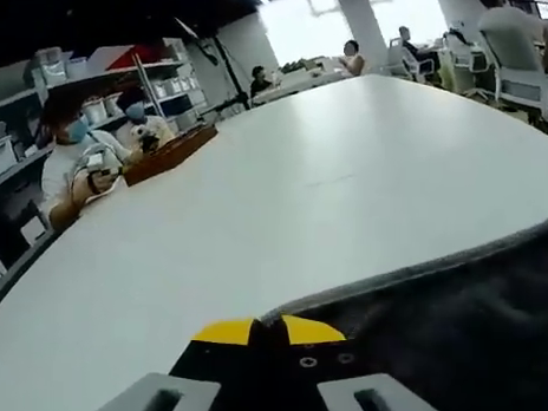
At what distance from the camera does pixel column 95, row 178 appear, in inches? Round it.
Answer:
33 inches from the camera.
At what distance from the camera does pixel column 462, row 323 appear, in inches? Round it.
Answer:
3 inches from the camera.
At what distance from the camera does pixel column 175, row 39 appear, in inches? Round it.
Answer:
146 inches from the camera.
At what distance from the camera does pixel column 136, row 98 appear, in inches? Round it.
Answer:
63 inches from the camera.
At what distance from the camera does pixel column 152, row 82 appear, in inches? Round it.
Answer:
123 inches from the camera.
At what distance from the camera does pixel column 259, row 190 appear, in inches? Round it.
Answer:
12 inches from the camera.
